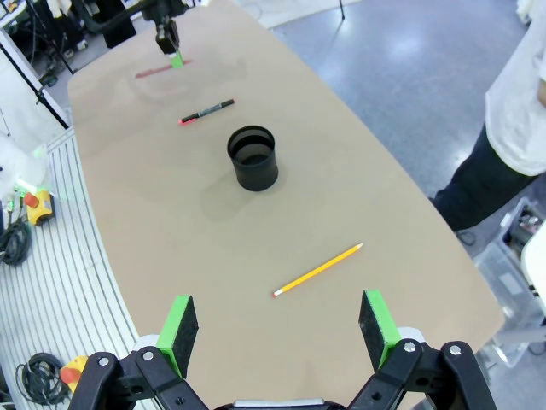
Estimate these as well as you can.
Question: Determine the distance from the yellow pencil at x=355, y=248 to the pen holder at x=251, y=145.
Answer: 0.262 m

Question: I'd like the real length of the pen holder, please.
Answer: 0.122 m

